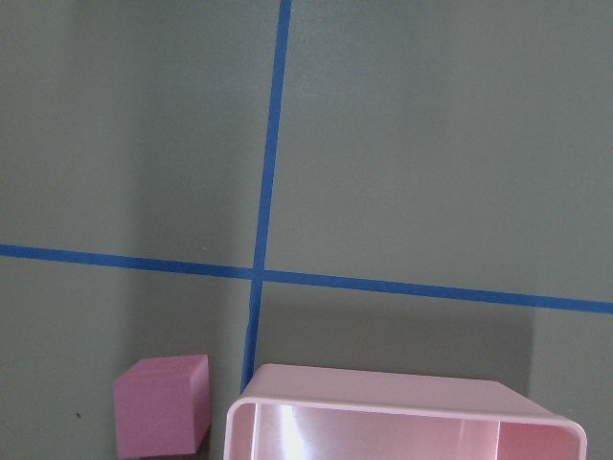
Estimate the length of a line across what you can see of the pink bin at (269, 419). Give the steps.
Physical size: about 22.8 cm
Opposite edges: (229, 412), (548, 412)
Size in the image = 548 - 229 = 319 px
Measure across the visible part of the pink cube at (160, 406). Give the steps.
Physical size: about 7.6 cm
Opposite edges: (115, 410), (209, 403)
Size in the image = sqrt((209 - 115)^2 + (410 - 403)^2) = 94 px
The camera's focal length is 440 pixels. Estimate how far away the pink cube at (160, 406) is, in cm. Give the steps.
Depth = focal length * physical size / size in the image = 440 * 7.6 / 94 = 35.6 cm
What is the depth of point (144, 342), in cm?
39.9
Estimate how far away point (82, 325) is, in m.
0.398
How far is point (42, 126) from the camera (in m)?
0.393
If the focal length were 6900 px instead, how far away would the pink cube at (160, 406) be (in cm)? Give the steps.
Depth = focal length * physical size / size in the image = 6900 * 7.6 / 94 = 557.9 cm
